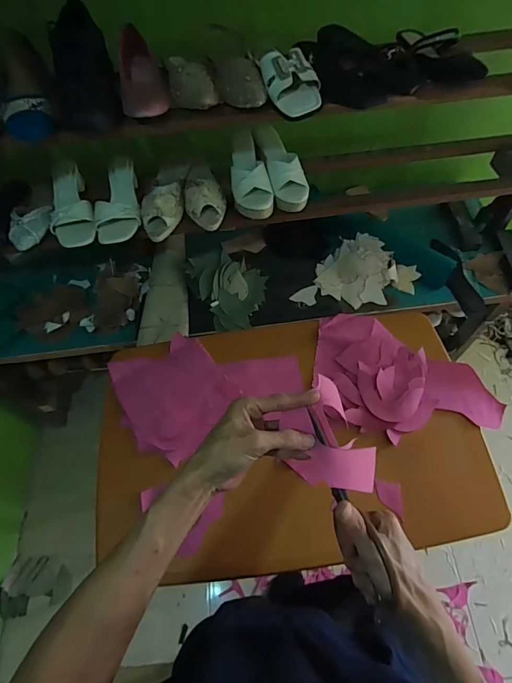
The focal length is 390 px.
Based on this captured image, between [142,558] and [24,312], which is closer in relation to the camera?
[142,558]

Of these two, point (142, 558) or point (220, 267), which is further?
point (220, 267)

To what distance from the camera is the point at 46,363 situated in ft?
3.814

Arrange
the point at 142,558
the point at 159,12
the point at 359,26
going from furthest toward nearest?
the point at 359,26 → the point at 159,12 → the point at 142,558

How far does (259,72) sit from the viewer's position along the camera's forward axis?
68.8 centimetres

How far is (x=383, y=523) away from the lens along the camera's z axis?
0.406 meters

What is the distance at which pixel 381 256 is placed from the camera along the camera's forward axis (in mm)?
1020

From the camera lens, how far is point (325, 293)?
3.407 ft

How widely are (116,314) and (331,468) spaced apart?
0.766 meters

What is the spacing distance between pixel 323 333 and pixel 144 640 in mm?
1070

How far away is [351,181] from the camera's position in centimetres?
124.7

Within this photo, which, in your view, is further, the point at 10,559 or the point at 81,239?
the point at 10,559

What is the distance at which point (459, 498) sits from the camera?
729 mm

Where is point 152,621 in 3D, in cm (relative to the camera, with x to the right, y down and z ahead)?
(-31.6, 85.1, 119.8)

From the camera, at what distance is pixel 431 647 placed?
0.344 meters

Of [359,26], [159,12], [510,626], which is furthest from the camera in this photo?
[510,626]

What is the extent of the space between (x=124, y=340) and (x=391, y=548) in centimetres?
80.5

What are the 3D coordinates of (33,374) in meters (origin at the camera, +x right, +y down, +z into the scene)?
(-0.669, 0.100, 1.185)

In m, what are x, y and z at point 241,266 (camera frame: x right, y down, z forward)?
(-0.039, -0.200, 1.057)

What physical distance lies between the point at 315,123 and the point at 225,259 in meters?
0.423

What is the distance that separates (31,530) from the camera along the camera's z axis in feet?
4.392

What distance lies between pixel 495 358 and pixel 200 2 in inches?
59.78

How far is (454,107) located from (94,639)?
137.7 cm
